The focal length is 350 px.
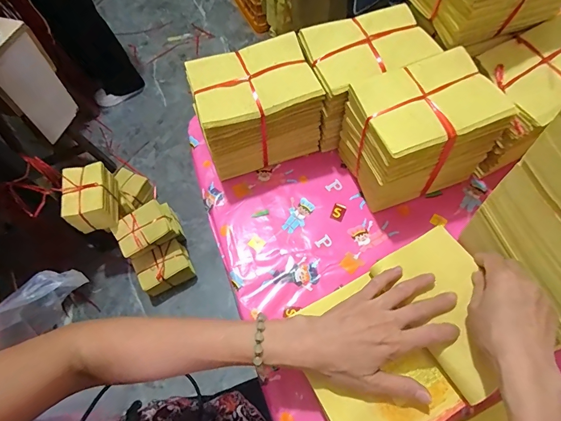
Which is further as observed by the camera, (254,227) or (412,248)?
(254,227)

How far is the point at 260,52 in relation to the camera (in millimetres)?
473

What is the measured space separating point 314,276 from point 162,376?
8.59 inches

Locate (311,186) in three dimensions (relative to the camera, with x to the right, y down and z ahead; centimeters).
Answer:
(4.7, -3.6, 53.4)

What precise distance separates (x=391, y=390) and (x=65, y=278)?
2.380 ft

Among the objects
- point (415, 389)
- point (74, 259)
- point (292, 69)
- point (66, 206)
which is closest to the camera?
point (415, 389)

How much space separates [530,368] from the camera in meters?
0.282

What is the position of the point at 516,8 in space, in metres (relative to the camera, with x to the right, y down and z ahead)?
(0.287, -0.246, 0.427)

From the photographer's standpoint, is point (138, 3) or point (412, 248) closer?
point (412, 248)

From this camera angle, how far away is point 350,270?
1.559 ft

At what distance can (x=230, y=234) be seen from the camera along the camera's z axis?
503mm

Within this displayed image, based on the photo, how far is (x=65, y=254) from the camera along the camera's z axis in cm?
126.3

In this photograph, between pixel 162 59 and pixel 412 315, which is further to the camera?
pixel 162 59

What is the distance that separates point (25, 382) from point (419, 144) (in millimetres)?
417

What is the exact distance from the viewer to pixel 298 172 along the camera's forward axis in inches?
21.43

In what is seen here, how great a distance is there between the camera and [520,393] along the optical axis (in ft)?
0.894

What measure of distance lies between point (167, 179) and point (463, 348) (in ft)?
4.168

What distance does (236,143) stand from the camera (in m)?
0.473

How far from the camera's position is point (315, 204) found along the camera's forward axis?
52.0 cm

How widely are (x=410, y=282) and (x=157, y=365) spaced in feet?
0.887

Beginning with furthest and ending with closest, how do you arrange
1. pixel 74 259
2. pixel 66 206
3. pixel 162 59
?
pixel 162 59
pixel 74 259
pixel 66 206

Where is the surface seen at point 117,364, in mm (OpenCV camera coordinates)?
(-149, 141, 323)

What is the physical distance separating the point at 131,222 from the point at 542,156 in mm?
1035
